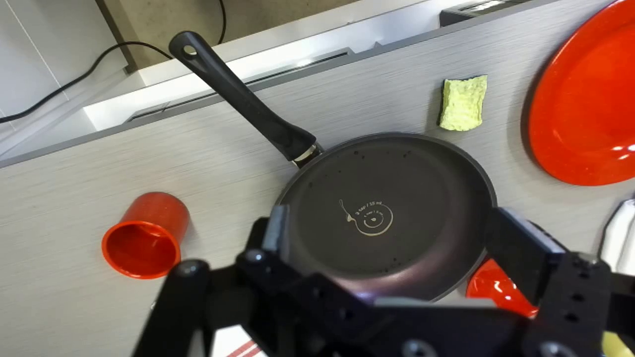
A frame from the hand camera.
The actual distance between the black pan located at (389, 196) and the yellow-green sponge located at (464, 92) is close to 17 centimeters.
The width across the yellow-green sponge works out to 5 centimeters.
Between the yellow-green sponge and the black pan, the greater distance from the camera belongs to the black pan.
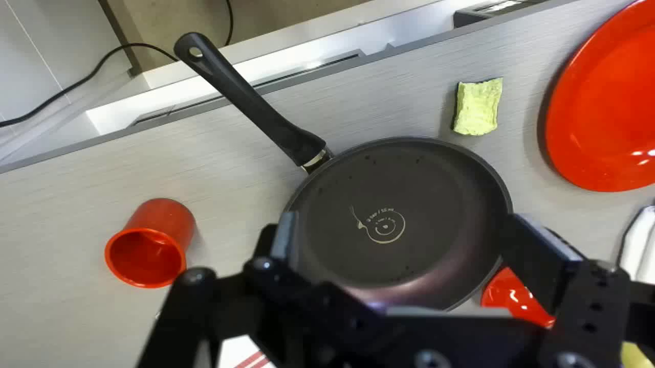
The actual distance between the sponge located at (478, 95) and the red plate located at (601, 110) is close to 17 centimeters.
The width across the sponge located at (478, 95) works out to 5 centimeters.
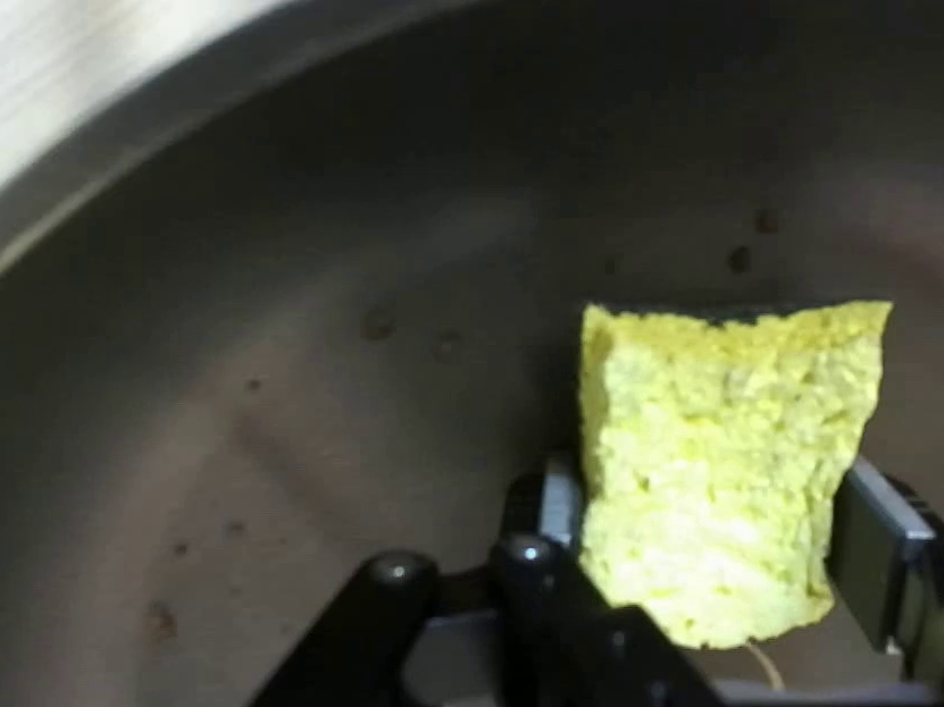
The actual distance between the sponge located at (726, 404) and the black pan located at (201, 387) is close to 9 centimeters.
